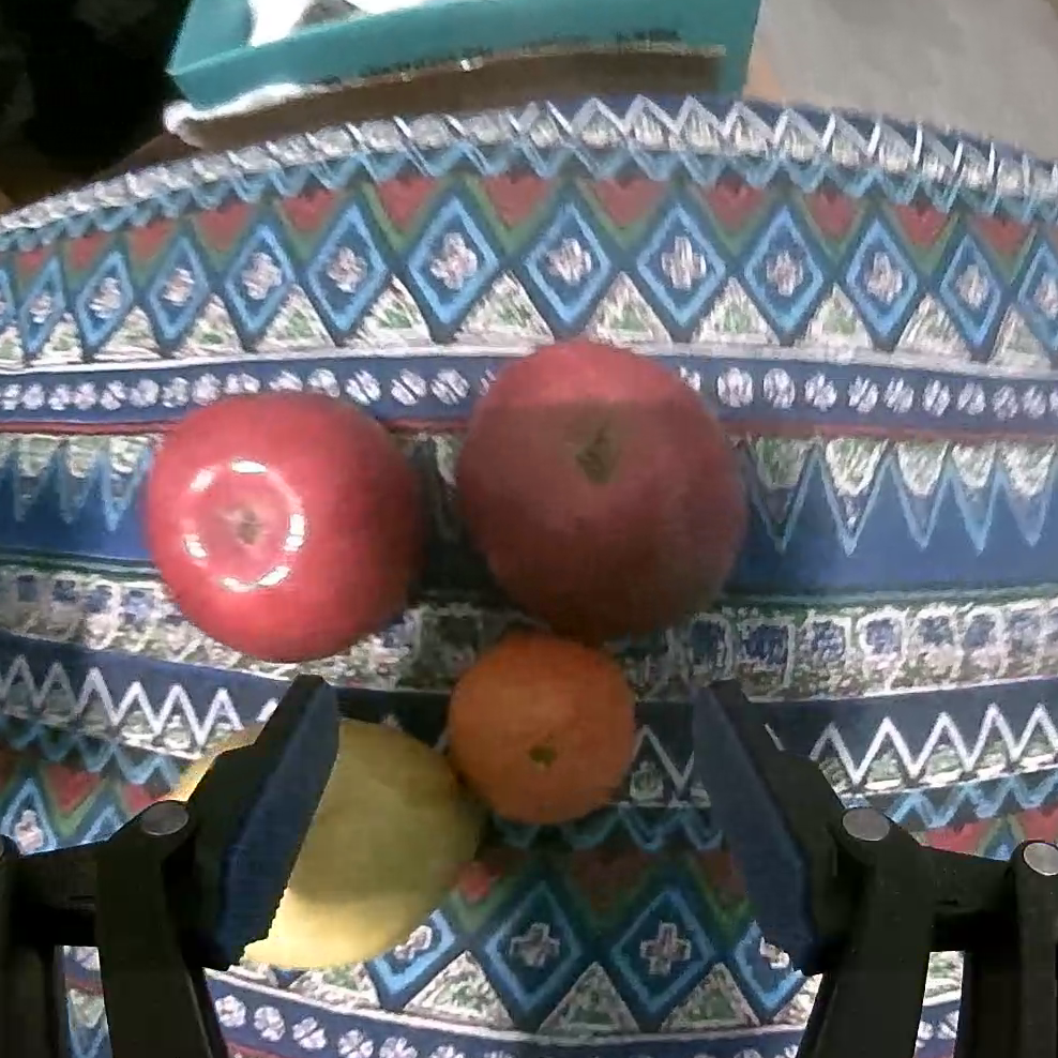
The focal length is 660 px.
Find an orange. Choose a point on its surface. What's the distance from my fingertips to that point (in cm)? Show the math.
Where the fingertips would meet: at (517, 706), depth ≈ 12.9 cm
Orange: at (542, 719), depth ≈ 13.8 cm
Ahead = object depth - fingertip depth = 13.8 - 12.9 = 0.9 cm
Right of the fingertips ≈ 0.6 cm
Down from the fingertips ≈ 0.5 cm
Total distance = √(ahead² + right² + down²) = √(0.9² + 0.6² + 0.5²) = 1.2 cm
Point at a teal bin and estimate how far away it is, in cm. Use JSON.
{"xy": [703, 8], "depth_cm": 27.3}
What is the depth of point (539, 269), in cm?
20.0
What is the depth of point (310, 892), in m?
0.119
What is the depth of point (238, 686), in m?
0.187
